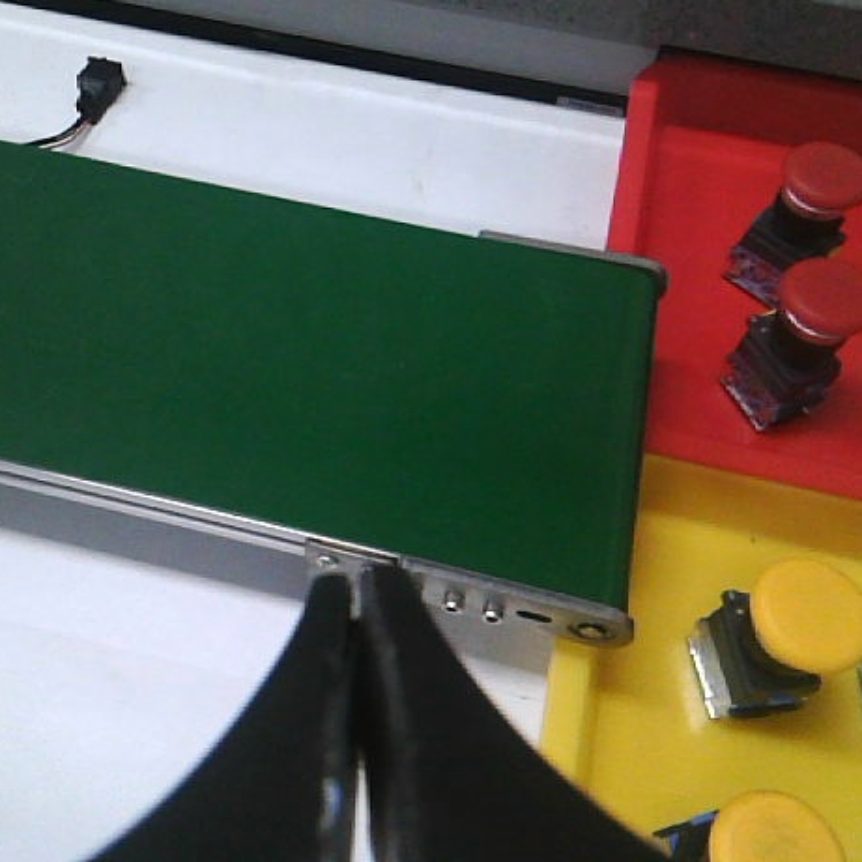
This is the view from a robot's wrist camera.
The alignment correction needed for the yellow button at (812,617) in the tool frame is 14.0 centimetres to the right and 9.9 centimetres down.
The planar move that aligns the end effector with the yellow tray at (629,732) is 9.8 centimetres to the right and 17.0 centimetres down.
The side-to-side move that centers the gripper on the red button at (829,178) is 19.7 centimetres to the right.
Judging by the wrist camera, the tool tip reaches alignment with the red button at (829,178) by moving up.
